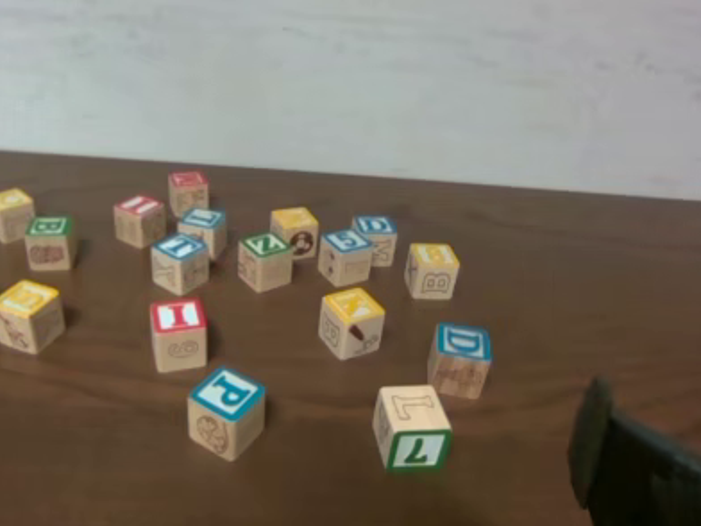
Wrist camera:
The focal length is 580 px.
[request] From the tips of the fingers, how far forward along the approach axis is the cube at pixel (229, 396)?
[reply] About 16.6 cm
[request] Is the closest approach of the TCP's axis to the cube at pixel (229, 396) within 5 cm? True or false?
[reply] False
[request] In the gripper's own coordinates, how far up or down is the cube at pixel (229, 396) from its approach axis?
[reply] 11.3 cm down
